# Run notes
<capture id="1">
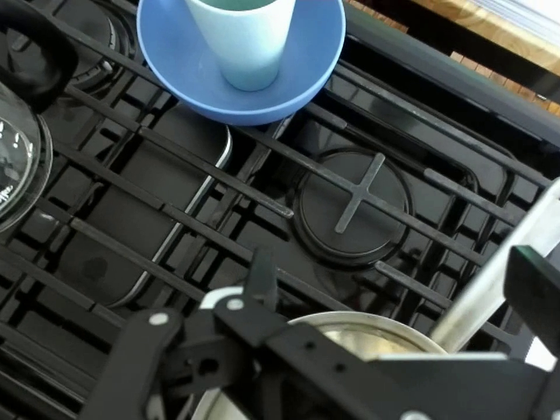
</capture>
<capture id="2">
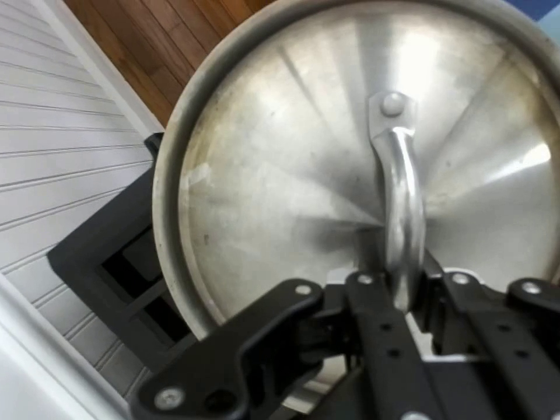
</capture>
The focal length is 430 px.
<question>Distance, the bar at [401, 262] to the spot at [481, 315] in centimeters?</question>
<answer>About 4 centimeters</answer>
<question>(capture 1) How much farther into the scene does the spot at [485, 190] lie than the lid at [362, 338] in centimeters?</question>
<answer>About 16 centimeters</answer>
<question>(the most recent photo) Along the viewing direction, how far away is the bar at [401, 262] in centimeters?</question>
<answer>About 14 centimeters</answer>
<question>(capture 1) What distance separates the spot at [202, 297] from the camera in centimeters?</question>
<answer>About 37 centimeters</answer>
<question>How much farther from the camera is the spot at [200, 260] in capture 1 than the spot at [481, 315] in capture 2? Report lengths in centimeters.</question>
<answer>29 centimeters</answer>
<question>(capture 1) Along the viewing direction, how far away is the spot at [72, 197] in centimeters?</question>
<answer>About 40 centimeters</answer>
